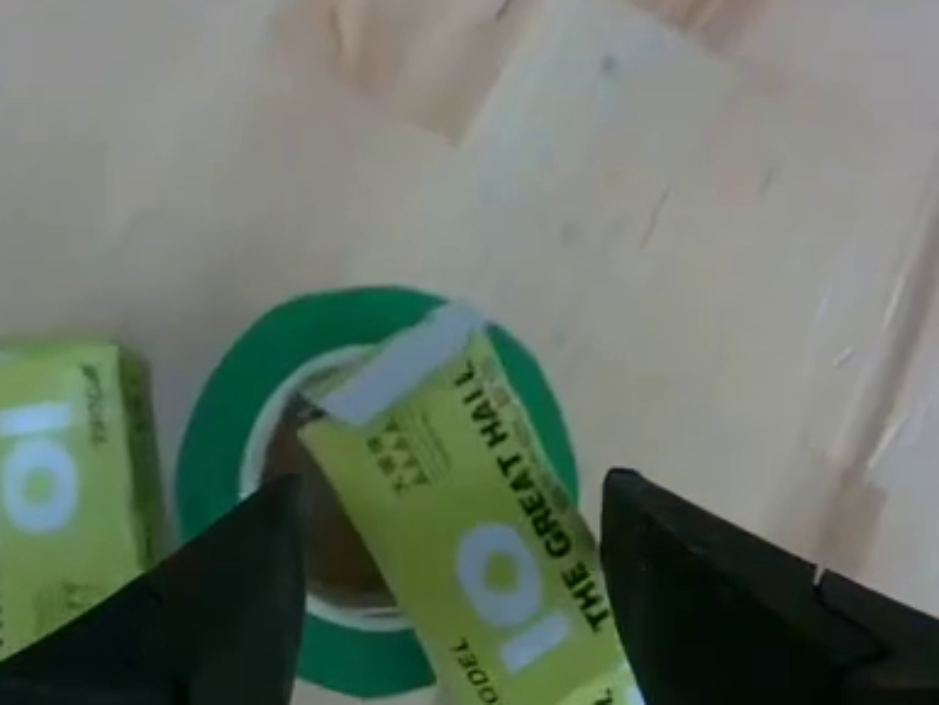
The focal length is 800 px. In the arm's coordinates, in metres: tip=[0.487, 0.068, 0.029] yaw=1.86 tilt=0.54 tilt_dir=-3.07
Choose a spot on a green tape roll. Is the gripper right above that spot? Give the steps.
Green tape roll: pixel (359, 657)
Going straight down, the gripper lands at: (473, 521)
Gap right in the image ~ -0.015 m
Gap up in the image ~ -0.021 m
Image right, in the arm's axes = (cos(yaw), sin(yaw)) = (cos(1.86), sin(1.86)) = (-0.285, 0.958)
Image up, in the arm's axes = (-sin(yaw), cos(yaw)) = (-0.958, -0.285)
Move = gap right * image right + gap up * image up = -0.015 * (-0.285, 0.958) + (-0.021) * (-0.958, -0.285) = (0.024, -0.008) m
Target = tip + move = (0.487, 0.068) + (0.024, -0.008) = (0.511, 0.060) m
Distance to move = sqrt(0.024**2 + (-0.008)**2) = 0.025 m
Lined up (within 0.02 m)? 0.025 >= 0.02, so no
